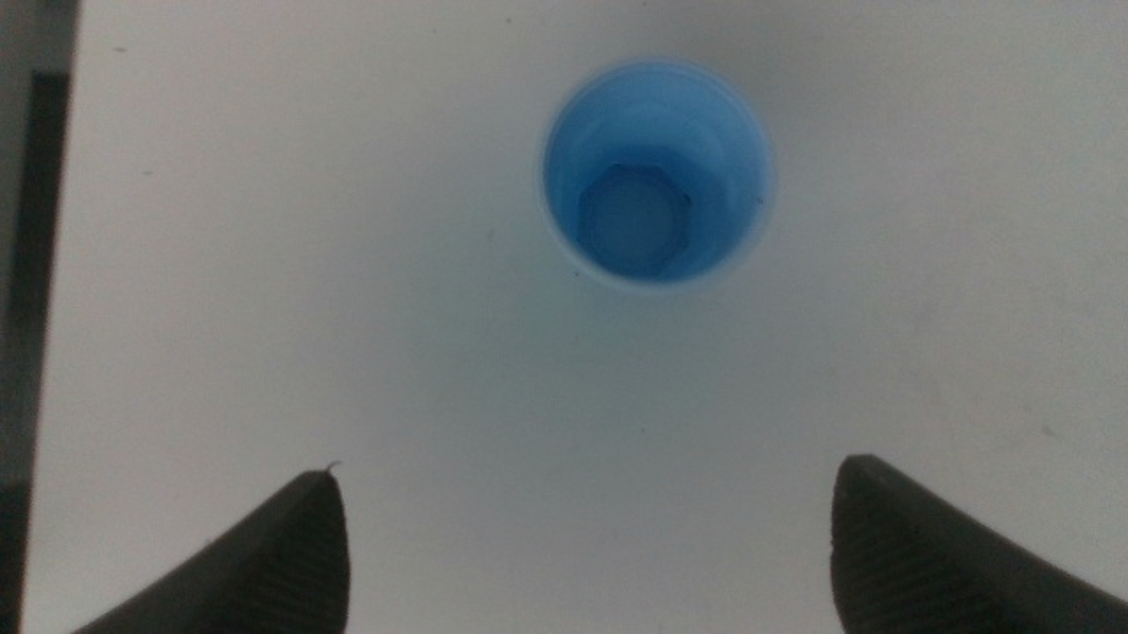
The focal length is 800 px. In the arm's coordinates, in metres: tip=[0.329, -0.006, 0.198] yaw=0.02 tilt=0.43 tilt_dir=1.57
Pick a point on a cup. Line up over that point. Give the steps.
Cup: pixel (656, 175)
Spot straight below the gripper: (578, 417)
Error right in the image ≈ 0.035 m
Error up in the image ≈ 0.092 m
Image right, in the arm's axes = (cos(yaw), sin(yaw)) = (cos(0.02), sin(0.02)) = (1.000, 0.020)
Image up, in the arm's axes = (-sin(yaw), cos(yaw)) = (-0.020, 1.000)
Move = error right × image right + error up × image up = 0.035 × (1.000, 0.020) + 0.092 × (-0.020, 1.000) = (0.033, 0.093) m
New position = tip + move = (0.329, -0.006) + (0.033, 0.093) = (0.362, 0.087) m
Length of the move = √(0.033² + 0.093²) = 0.099 m
Lined up already (within 0.02 m)? 0.099 ≥ 0.02, so no
